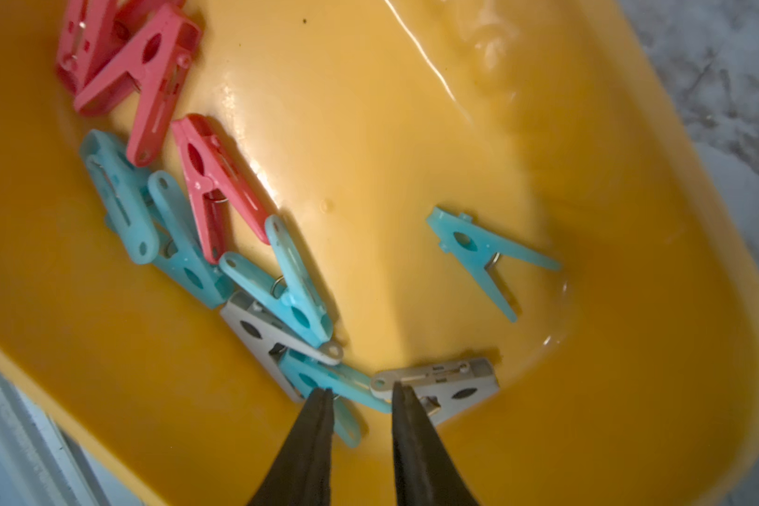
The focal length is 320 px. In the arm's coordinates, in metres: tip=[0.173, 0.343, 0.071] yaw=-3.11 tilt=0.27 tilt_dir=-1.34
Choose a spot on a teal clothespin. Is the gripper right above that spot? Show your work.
Teal clothespin: pixel (471, 242)
Spot straight below the gripper: (372, 317)
Offset right in the image ≈ 0.041 m
Offset up in the image ≈ 0.037 m
Image right, in the arm's axes = (cos(yaw), sin(yaw)) = (cos(-3.11), sin(-3.11)) = (-1.000, -0.032)
Image up, in the arm's axes = (-sin(yaw), cos(yaw)) = (0.032, -1.000)
Move = offset right × image right + offset up × image up = 0.041 × (-1.000, -0.032) + 0.037 × (0.032, -1.000) = (-0.040, -0.038) m
Target = tip + move = (0.173, 0.343) + (-0.040, -0.038) = (0.133, 0.305) m
Distance to move = √((-0.040)² + (-0.038)²) = 0.055 m
Lined up (within 0.02 m)? 0.055 ≥ 0.02, so no
